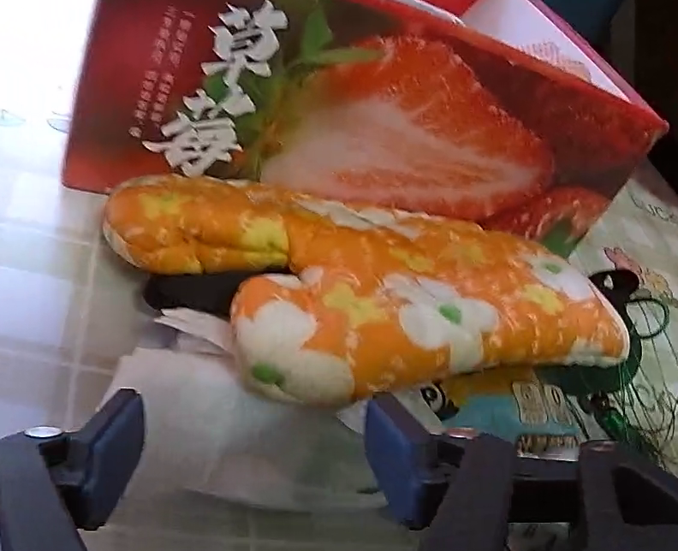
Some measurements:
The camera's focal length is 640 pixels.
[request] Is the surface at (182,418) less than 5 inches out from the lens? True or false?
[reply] False.
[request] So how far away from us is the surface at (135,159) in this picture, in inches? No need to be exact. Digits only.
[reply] 11
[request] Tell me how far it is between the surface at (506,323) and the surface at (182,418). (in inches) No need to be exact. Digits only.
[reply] 4
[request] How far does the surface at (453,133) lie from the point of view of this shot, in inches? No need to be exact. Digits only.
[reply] 12
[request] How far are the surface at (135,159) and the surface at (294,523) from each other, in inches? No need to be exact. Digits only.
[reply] 7
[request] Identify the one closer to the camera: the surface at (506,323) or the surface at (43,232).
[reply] surface at (506,323)
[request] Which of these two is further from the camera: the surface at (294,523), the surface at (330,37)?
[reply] surface at (330,37)
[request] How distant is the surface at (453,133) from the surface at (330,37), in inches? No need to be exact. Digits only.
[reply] 3
